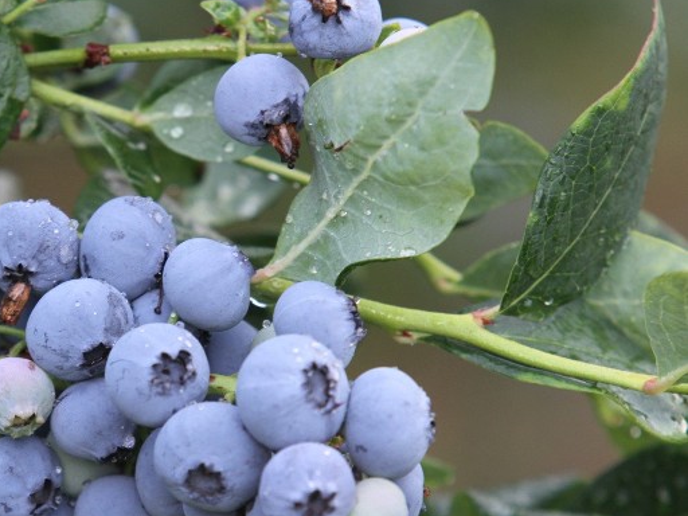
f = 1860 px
Input: If I'm looking through this camera, how far away is the green stem at 156,53, in cm? Answer in a sentence.
Output: It's roughly 28.0 cm from the lens.
Input: What's the distance from my viewpoint to the dark leaf at 590,188, in cm? Tell me briefly.
Output: Around 27.5 cm.
Input: How far away does the point at 343,418 sit from the point where this was shot, in cm? Tell me briefly.
Output: Roughly 24.0 cm from the viewpoint.
Input: distance from camera to the point at 85,481, in cm? Answer in a sentence.
Output: It's about 26.4 cm away.
